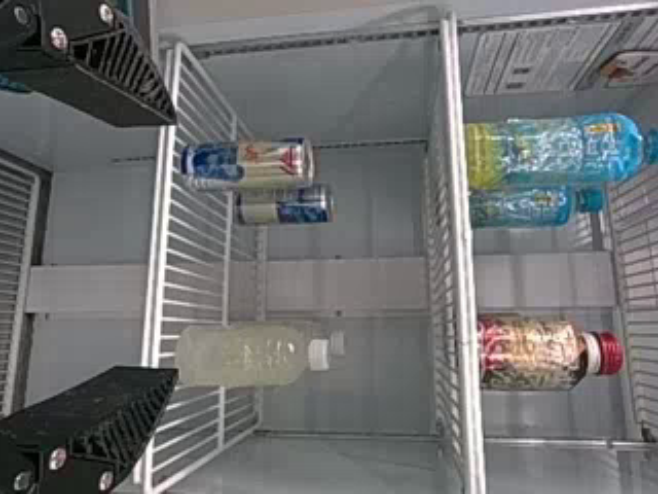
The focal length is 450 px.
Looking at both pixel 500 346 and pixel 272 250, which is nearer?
pixel 500 346

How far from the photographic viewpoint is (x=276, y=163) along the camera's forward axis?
1.477 ft

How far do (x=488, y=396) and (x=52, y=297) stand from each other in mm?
772

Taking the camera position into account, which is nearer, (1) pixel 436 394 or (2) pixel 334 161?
(1) pixel 436 394

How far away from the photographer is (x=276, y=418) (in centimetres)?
72.3

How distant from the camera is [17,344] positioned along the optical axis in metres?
0.799

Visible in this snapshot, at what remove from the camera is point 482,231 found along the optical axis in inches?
28.74

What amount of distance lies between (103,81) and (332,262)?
62.1 centimetres

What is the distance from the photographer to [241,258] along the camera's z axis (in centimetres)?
77.0

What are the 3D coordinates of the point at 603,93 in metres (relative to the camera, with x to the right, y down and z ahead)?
(0.364, -0.203, 0.581)

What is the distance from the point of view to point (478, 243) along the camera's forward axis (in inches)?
28.75

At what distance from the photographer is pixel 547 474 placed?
469mm

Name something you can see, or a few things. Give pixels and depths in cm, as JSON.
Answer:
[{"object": "blue bottle", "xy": [552, 149], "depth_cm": 40.1}]

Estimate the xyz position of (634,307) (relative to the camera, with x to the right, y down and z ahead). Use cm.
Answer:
(44.7, 8.9, 64.2)

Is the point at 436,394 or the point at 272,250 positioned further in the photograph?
the point at 272,250

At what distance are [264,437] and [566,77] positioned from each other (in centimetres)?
65.0

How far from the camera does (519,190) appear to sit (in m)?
0.559

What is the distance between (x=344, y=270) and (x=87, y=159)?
51.8 centimetres
